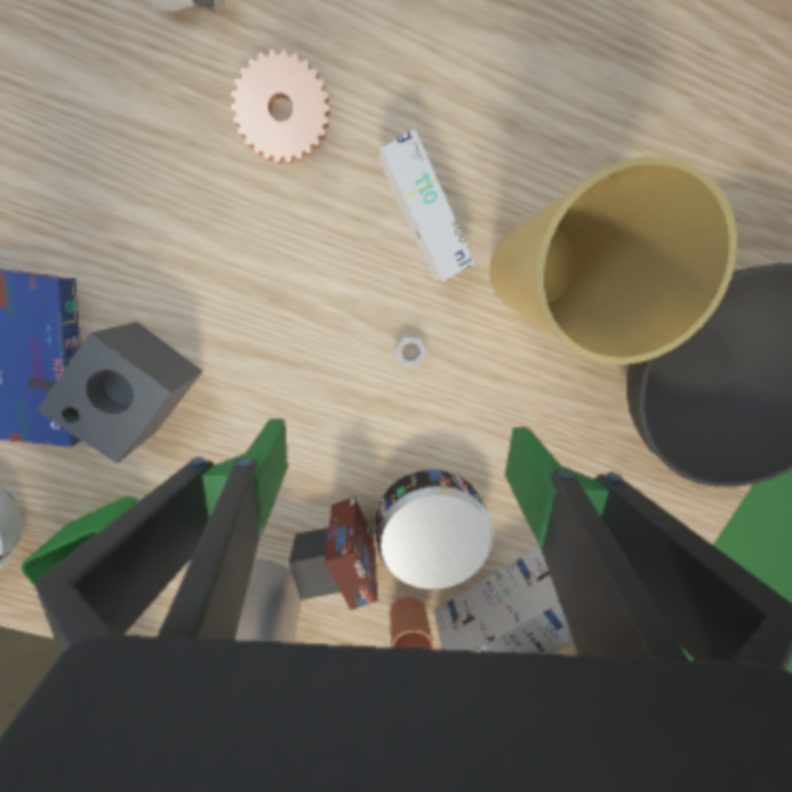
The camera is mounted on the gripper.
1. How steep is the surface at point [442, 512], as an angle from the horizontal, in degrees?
0
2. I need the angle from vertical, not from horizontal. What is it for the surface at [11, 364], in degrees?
90
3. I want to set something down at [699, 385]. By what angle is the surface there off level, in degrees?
0
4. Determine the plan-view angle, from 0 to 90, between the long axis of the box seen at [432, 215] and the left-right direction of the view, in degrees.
63
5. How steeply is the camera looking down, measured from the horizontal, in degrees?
72
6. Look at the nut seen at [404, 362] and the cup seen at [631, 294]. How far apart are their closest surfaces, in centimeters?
6
